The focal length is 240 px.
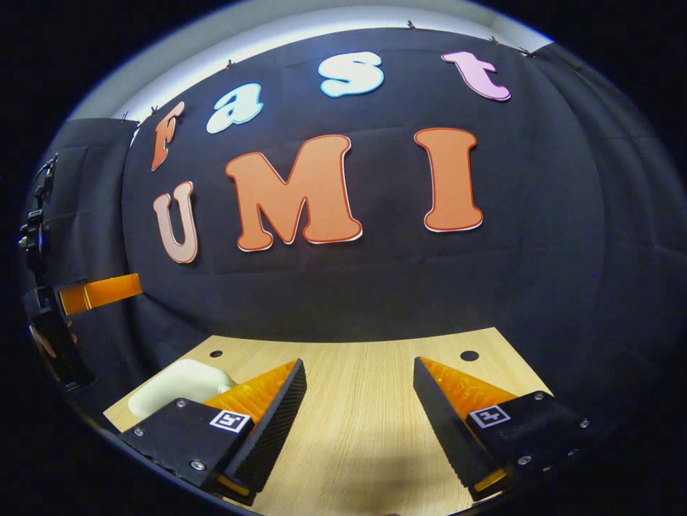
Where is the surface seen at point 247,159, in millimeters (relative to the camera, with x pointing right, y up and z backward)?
(-266, 308, -540)

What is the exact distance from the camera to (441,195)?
0.511 m

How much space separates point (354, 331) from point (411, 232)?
1.199ft

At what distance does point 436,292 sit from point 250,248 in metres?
0.537

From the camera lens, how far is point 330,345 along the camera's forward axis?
0.672m

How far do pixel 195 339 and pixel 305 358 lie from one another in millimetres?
543

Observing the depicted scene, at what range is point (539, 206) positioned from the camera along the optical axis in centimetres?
46.1

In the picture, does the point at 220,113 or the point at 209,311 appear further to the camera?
the point at 209,311

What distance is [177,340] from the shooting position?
0.740 meters

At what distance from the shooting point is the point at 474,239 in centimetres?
52.8

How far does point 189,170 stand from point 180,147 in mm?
134

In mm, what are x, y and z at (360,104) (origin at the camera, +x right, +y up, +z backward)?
(38, 450, -467)

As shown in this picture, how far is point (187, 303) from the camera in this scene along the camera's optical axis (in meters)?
0.732

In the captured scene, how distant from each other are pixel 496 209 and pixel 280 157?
0.583 m

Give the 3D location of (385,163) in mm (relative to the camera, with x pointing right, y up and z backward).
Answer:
(99, 261, -507)

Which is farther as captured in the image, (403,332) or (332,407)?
(403,332)

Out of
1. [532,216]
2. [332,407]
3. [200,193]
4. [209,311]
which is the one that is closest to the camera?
[332,407]

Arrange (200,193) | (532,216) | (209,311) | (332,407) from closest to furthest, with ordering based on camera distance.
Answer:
(332,407), (532,216), (200,193), (209,311)

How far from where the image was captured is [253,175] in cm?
55.1

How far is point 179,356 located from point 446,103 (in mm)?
1364

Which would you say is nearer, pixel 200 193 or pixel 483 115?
pixel 483 115

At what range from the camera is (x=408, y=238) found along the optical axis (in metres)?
0.554

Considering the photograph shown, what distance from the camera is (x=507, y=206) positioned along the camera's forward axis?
0.486 metres
